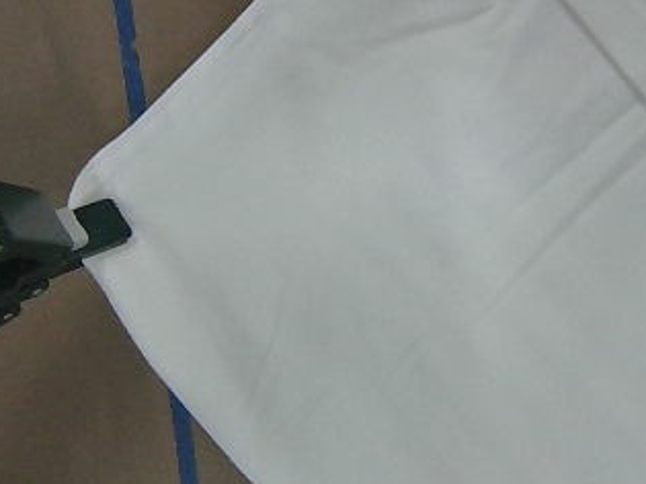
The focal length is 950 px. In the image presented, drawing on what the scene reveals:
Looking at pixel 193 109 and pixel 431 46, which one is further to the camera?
pixel 193 109

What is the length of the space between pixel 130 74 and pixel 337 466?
0.206m

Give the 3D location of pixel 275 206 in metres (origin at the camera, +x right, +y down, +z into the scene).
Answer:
(-0.020, -0.016, 0.423)

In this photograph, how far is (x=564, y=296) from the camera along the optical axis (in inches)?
14.96

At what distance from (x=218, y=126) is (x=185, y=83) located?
0.99 inches

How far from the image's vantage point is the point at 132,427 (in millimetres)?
484

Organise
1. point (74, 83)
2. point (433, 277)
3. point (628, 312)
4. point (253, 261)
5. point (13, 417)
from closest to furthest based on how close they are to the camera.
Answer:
1. point (628, 312)
2. point (433, 277)
3. point (253, 261)
4. point (74, 83)
5. point (13, 417)

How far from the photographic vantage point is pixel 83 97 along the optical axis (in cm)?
47.3

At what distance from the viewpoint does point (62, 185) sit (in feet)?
1.596

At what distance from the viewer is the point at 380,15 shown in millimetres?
388

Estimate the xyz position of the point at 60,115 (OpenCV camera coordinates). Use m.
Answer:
(-0.128, -0.063, 0.481)

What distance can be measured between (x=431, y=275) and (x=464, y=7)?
11.3cm

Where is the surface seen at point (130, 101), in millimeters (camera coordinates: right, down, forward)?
(-91, -67, 462)

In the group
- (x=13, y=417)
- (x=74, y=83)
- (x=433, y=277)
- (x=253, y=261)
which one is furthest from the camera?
(x=13, y=417)

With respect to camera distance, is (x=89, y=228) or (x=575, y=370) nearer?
(x=575, y=370)

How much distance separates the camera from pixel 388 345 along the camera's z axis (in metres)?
0.412

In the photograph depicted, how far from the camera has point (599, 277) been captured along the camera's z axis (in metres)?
0.374

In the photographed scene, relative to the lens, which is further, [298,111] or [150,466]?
[150,466]

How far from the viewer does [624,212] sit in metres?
0.367

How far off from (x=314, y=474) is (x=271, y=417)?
32 mm

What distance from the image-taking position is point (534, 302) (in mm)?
385

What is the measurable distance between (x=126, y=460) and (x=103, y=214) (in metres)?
0.129

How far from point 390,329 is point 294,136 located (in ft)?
0.306
